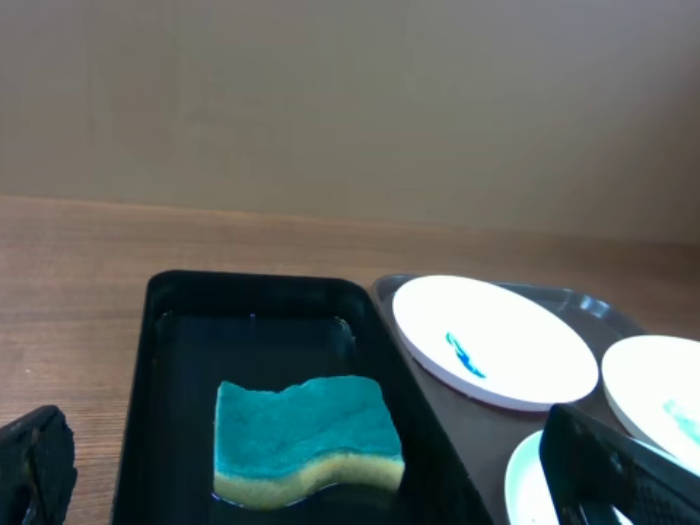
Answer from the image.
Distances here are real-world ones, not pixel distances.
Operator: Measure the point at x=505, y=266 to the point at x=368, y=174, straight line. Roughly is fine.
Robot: 218 millimetres.
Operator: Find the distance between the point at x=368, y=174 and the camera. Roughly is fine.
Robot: 645 millimetres.
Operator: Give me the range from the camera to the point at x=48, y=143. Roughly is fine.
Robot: 498 millimetres.
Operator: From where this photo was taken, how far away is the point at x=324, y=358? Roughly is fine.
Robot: 389 millimetres.
